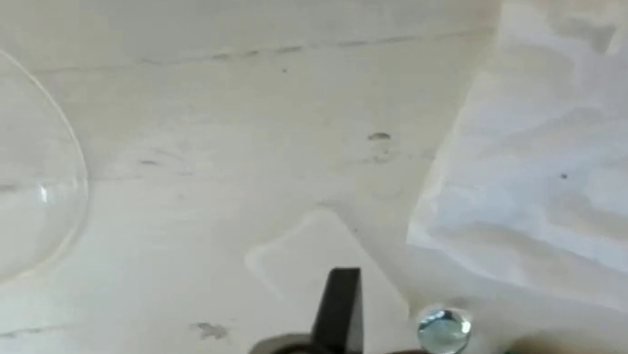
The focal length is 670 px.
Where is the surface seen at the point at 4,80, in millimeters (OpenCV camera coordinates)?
(-93, -29, 223)

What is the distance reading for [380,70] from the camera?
20.0cm

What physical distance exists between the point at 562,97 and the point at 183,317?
15.3 centimetres

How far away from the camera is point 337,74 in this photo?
0.203 m

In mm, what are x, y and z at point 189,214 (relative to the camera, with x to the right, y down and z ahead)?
(-41, 13, 231)

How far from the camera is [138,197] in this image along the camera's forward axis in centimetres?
23.2

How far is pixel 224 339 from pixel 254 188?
6.4cm

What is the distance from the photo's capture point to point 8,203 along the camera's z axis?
0.241 meters

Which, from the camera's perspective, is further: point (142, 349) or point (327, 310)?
point (142, 349)

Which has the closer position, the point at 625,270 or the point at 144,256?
the point at 625,270

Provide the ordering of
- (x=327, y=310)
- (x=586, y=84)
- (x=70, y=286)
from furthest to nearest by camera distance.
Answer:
(x=70, y=286), (x=586, y=84), (x=327, y=310)

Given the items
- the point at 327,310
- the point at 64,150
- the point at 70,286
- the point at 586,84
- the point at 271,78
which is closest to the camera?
the point at 327,310

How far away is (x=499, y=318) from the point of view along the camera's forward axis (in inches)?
8.99

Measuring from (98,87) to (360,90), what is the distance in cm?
8.0

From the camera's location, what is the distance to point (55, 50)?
0.216 m

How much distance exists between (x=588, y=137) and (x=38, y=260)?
0.189 meters

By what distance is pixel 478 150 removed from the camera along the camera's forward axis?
0.648 feet

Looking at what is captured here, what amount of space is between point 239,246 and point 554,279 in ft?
0.353

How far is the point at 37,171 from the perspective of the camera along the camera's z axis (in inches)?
9.23

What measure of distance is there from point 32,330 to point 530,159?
191mm

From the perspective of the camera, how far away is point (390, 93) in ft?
0.664

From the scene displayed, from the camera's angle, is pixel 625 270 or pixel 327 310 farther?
pixel 625 270

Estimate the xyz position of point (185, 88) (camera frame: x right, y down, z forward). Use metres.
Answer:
(-0.038, -0.027, 0.213)
